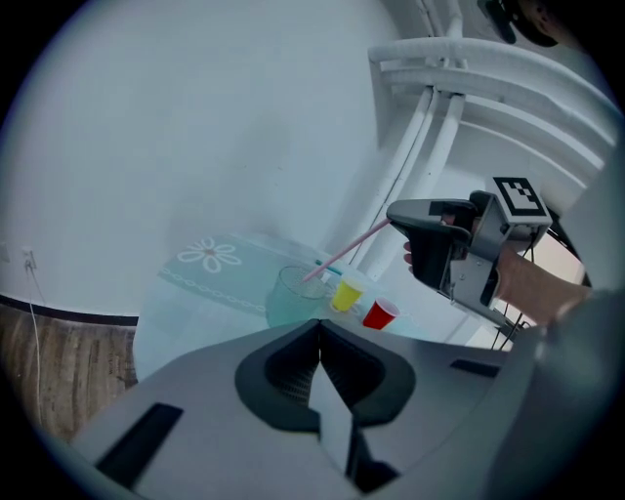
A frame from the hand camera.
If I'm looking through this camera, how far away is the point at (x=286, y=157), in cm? 62.2 cm
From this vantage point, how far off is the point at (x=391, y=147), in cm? 88.5 cm
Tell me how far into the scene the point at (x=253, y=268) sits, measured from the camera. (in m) 0.355 m
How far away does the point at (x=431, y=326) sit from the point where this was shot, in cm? 65.2 cm
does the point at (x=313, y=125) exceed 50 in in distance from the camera No
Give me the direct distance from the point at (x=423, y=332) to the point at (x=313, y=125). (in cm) 101.4 cm
